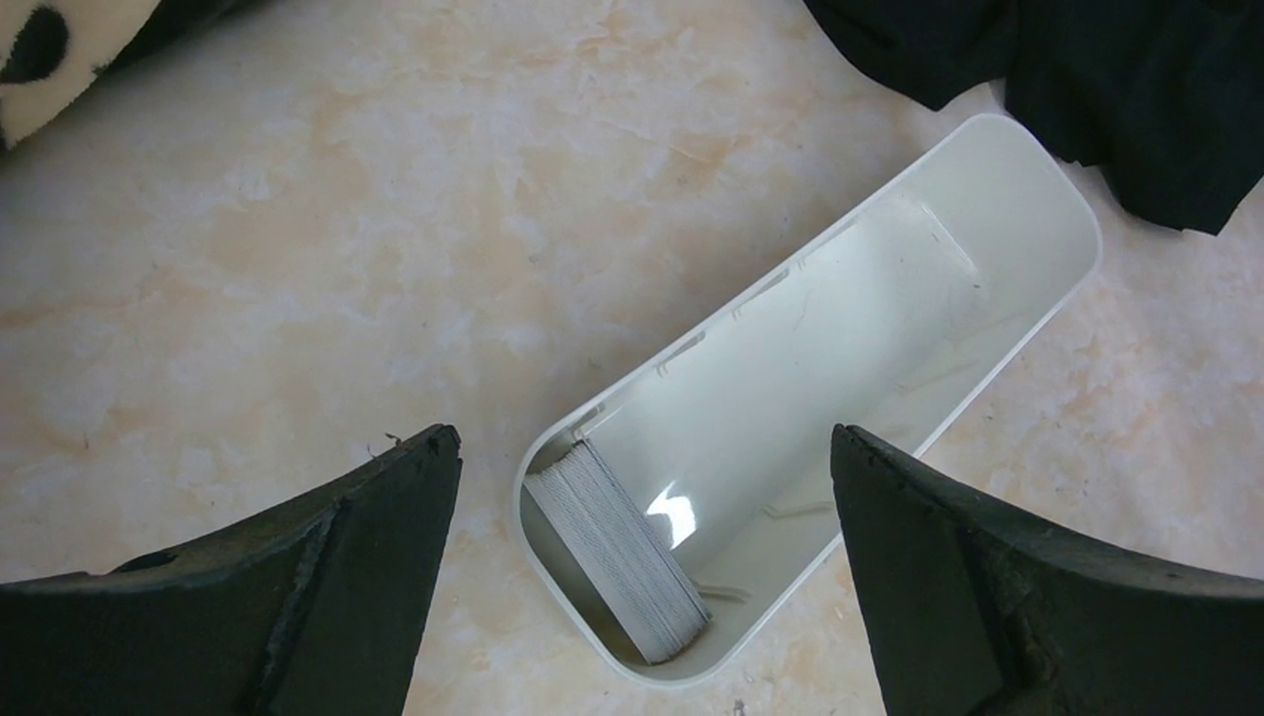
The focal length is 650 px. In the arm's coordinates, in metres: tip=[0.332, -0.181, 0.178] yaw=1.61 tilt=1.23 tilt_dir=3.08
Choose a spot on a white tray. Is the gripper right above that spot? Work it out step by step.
White tray: at (866, 339)
Where the gripper would land: (569, 498)
Gap right in the picture ~ 0.177 m
Gap up in the picture ~ 0.103 m
Picture right, in the arm's axes = (cos(yaw), sin(yaw)) = (cos(1.61), sin(1.61)) = (-0.039, 0.999)
Picture up, in the arm's axes = (-sin(yaw), cos(yaw)) = (-0.999, -0.039)
Move = gap right * picture right + gap up * picture up = 0.177 * (-0.039, 0.999) + 0.103 * (-0.999, -0.039) = (-0.110, 0.173) m
Target = tip + move = (0.332, -0.181) + (-0.110, 0.173) = (0.222, -0.008) m
Distance to move = sqrt((-0.110)**2 + 0.173**2) = 0.205 m
Lined up (within 0.02 m)? 0.205 >= 0.02, so no
